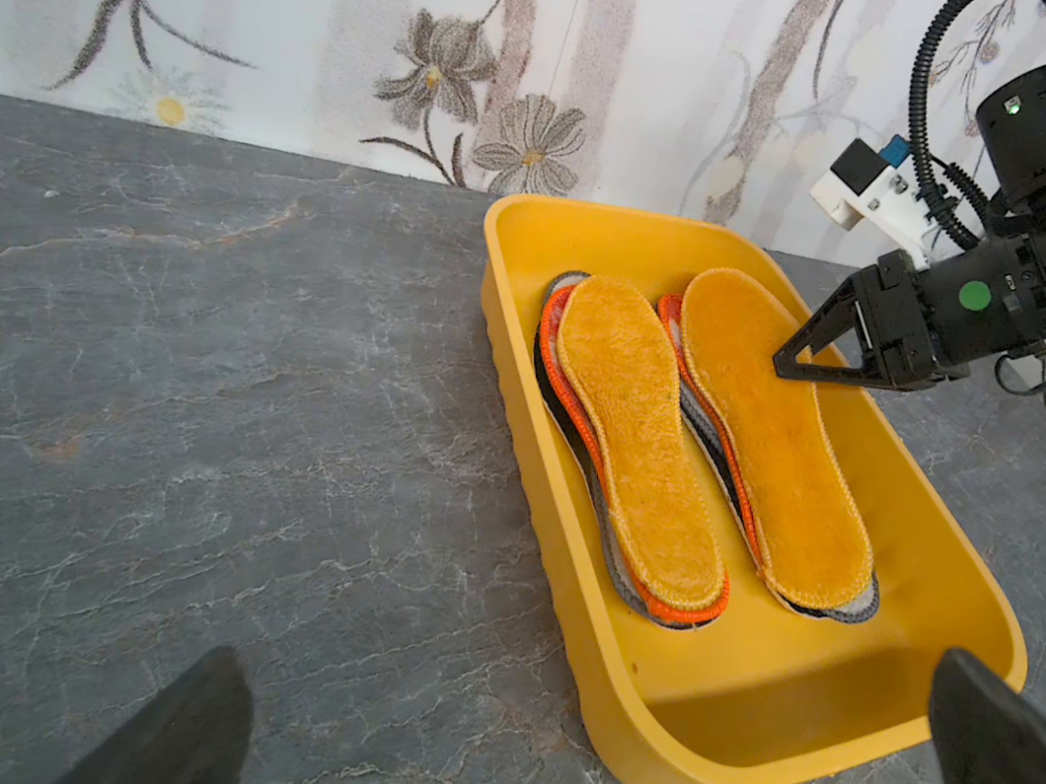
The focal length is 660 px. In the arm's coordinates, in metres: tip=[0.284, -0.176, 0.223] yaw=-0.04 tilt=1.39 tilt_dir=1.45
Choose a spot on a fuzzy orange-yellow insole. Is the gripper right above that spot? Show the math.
Fuzzy orange-yellow insole: at (734, 325)
Spot straight below the gripper: below the image
Gap right in the image ≈ 0.165 m
Gap up in the image ≈ 0.317 m
Image right, in the arm's axes = (cos(yaw), sin(yaw)) = (cos(-0.04), sin(-0.04)) = (0.999, -0.040)
Image up, in the arm's axes = (-sin(yaw), cos(yaw)) = (0.040, 0.999)
Move = gap right × image right + gap up × image up = 0.165 × (0.999, -0.040) + 0.317 × (0.040, 0.999) = (0.178, 0.310) m
New position = tip + move = (0.284, -0.176) + (0.178, 0.310) = (0.462, 0.134) m
Length of the move = √(0.178² + 0.310²) = 0.357 m
Lined up (within 0.02 m)? 0.357 ≥ 0.02, so no
